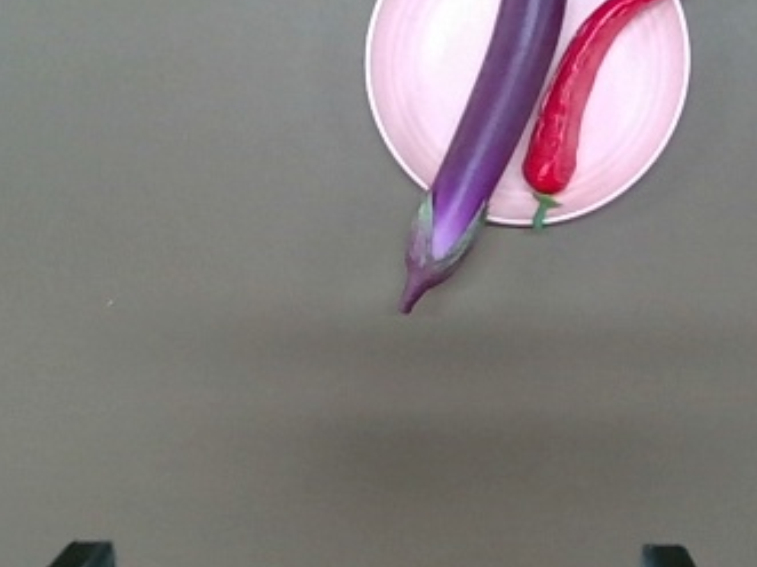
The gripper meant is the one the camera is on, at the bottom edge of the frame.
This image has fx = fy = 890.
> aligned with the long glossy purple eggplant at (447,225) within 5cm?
Yes
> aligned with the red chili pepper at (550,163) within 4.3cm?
No
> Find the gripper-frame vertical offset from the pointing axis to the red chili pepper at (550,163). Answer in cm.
It's 6.9cm up.
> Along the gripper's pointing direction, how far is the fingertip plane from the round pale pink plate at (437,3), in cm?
40.4cm more.
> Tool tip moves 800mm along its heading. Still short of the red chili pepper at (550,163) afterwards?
No
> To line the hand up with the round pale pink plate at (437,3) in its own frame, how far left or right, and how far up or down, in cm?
It's 1.0cm right and 16.8cm up.
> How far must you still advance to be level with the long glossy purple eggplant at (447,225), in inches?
About 14.6in, forward only.
